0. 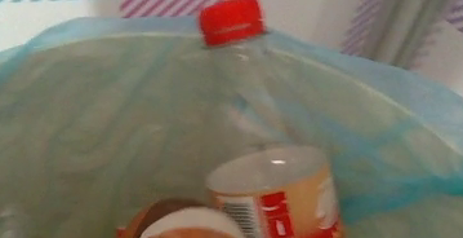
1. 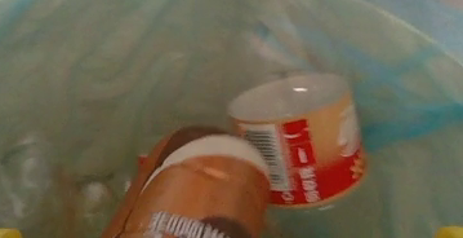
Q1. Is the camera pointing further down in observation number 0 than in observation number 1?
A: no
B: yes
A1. A: no

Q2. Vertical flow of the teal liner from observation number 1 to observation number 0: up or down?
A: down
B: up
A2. A: down

